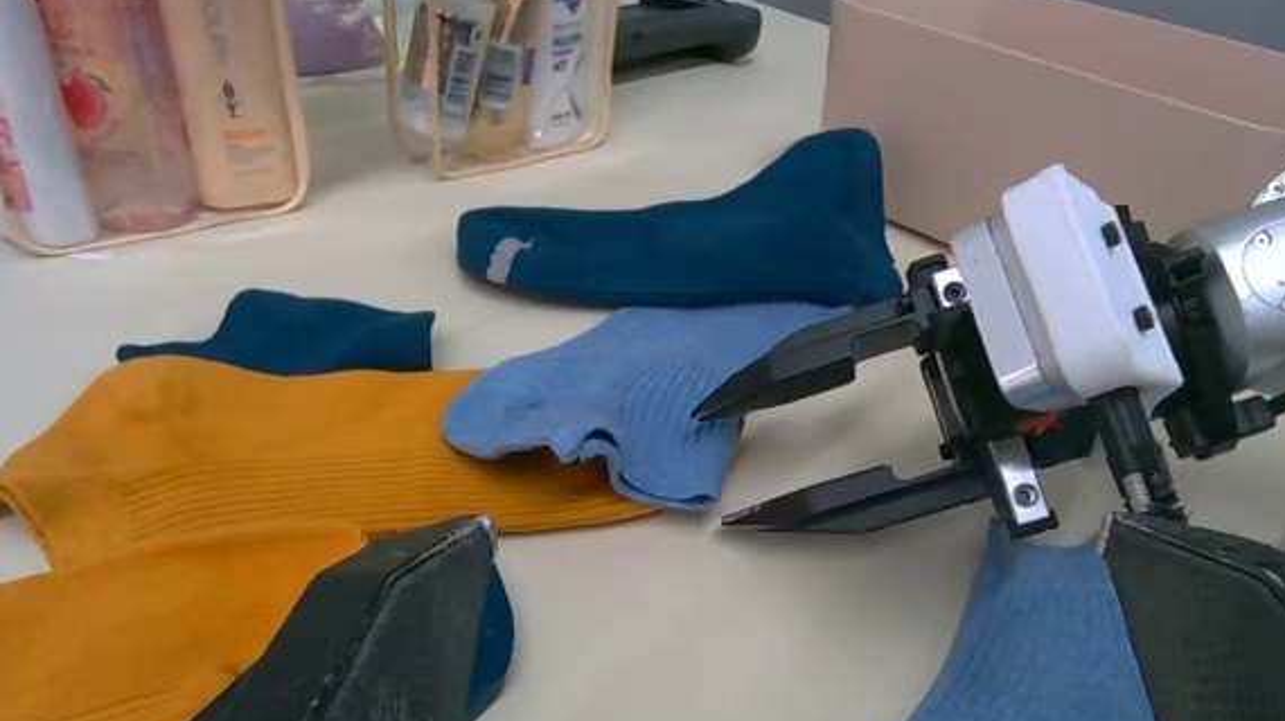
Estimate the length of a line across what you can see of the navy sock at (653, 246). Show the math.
Real size ≈ 18.2 cm
Edge pixels: (472, 274), (882, 212)
Apparent size = √((882 − 472)² + (274 − 212)²) = 415 px
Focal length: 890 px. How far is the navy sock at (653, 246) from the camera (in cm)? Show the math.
Distance = focal length × real size / apparent size = 890 × 18.2 / 415 = 39.0 cm
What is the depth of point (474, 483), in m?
0.267
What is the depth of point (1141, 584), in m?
0.089
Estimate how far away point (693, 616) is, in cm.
24.8
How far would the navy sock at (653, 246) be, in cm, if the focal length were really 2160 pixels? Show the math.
Distance = focal length × real size / apparent size = 2160 × 18.2 / 415 = 94.7 cm
